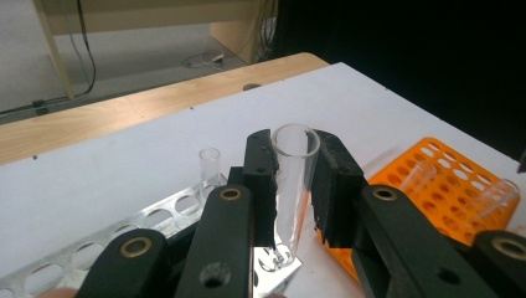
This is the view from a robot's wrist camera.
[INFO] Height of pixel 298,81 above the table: 0 inches
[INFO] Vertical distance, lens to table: 10 inches
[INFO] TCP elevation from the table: 7 inches
